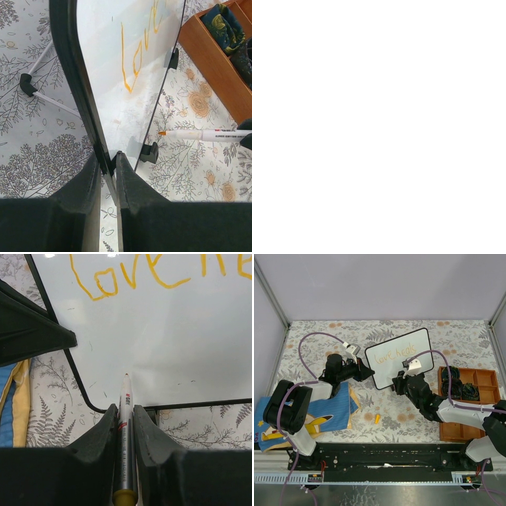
> What's the distance between the gripper's fingertips and the marker at (204, 135)? [centimeters]
8.4 cm
